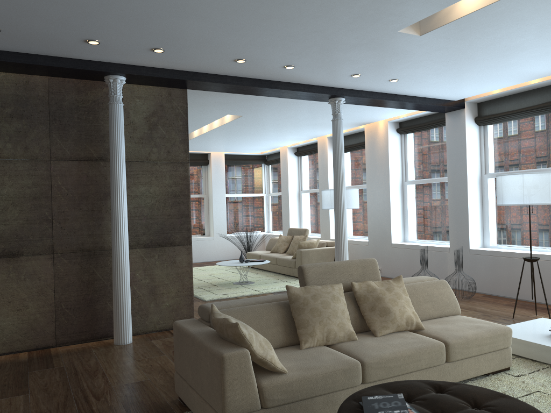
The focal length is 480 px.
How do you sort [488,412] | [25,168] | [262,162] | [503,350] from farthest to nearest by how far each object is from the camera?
1. [262,162]
2. [25,168]
3. [503,350]
4. [488,412]

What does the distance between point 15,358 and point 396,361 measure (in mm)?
3750

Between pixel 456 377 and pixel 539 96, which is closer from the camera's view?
pixel 456 377

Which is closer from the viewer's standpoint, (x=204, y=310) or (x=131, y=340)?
(x=204, y=310)

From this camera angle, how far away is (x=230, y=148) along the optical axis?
40.3ft

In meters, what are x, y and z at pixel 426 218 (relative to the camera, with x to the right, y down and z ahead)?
(2.77, 0.22, 8.74)

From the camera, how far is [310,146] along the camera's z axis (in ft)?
39.6

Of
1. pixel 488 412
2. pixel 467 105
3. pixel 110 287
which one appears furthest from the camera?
pixel 467 105

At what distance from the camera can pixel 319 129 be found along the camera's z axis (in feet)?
32.2

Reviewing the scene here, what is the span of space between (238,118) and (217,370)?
6032 millimetres

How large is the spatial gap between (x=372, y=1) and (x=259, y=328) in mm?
2637

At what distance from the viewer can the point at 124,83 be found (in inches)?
207

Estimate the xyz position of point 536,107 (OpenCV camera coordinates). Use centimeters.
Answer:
(365, -138, 667)

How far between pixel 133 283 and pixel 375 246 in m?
5.41

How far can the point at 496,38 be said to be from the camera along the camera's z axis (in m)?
4.64

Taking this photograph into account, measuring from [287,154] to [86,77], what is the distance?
776cm

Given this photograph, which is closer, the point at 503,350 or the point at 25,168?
the point at 503,350

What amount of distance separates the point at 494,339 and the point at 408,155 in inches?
227

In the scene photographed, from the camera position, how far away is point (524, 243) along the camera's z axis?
705cm

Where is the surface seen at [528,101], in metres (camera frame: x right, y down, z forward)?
(3.64, -1.52, 6.88)

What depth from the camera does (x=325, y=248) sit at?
9.47 meters

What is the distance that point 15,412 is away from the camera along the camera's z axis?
3.45 metres

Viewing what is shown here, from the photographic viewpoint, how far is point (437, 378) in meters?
3.52
